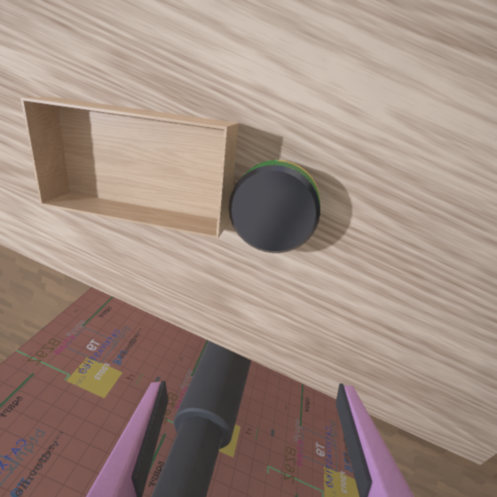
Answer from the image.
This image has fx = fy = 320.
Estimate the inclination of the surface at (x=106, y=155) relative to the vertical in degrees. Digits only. 90
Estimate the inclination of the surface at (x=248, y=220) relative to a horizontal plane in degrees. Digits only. 0
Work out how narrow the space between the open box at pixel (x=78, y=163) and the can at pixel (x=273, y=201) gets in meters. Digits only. 0.004
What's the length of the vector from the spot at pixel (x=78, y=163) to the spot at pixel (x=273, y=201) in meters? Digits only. 0.220
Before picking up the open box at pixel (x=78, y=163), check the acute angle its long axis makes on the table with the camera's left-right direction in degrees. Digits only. 7
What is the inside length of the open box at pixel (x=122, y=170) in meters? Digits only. 0.184
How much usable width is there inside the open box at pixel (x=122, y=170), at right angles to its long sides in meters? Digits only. 0.096
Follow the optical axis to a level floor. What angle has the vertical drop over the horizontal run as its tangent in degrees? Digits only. 63
